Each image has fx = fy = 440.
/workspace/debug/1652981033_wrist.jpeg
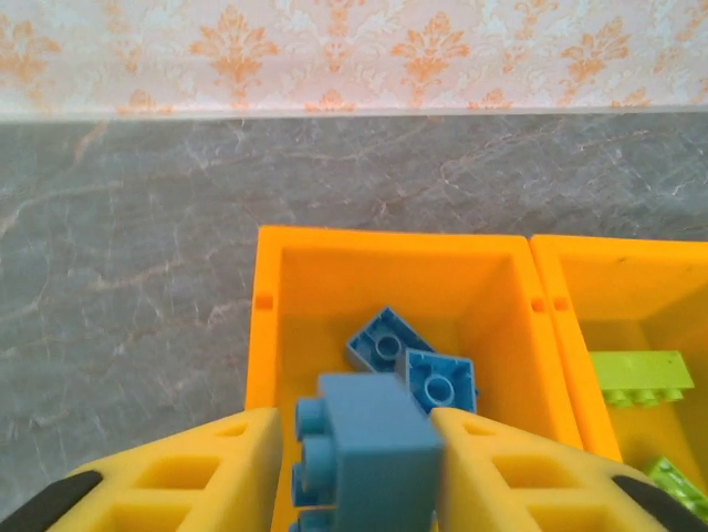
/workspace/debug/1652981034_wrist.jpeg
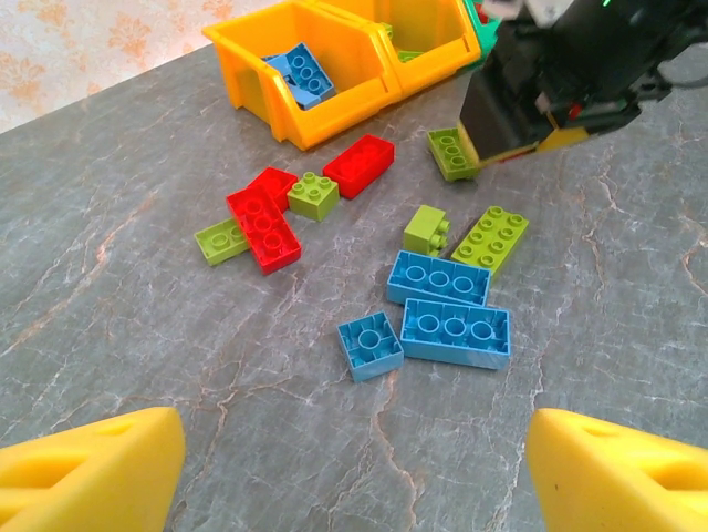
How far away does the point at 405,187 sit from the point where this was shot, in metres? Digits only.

0.385

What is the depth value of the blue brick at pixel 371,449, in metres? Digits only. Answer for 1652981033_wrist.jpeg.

0.074

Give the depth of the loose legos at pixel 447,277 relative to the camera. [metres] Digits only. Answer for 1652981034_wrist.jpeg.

0.289

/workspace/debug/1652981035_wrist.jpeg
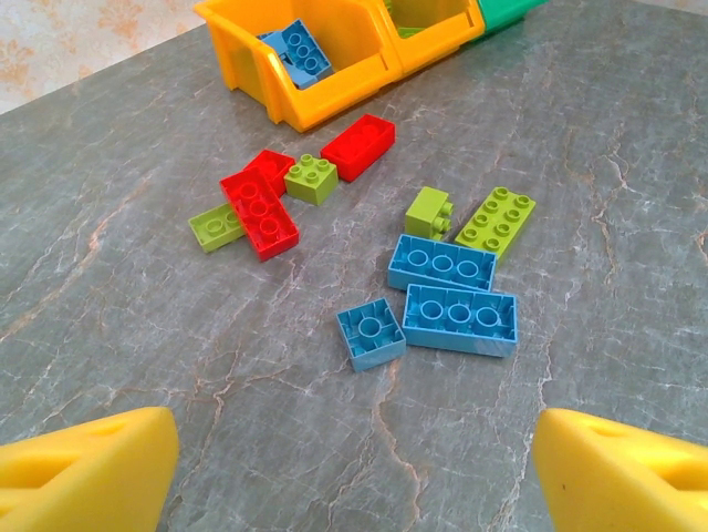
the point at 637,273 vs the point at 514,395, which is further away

point at 637,273

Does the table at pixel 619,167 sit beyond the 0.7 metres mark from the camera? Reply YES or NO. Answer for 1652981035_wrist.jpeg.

NO

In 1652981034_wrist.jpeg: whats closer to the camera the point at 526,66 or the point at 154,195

point at 526,66

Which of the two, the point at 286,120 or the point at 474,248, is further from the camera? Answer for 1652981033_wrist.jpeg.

point at 286,120

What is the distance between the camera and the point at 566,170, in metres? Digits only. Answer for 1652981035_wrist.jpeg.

0.355

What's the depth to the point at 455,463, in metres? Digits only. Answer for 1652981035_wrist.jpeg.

0.224

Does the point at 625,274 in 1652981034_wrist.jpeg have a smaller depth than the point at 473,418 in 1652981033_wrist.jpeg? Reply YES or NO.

NO

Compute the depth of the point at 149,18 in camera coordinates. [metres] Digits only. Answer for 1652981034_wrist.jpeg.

0.568

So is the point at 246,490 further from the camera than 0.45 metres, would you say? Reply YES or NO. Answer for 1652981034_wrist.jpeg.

NO

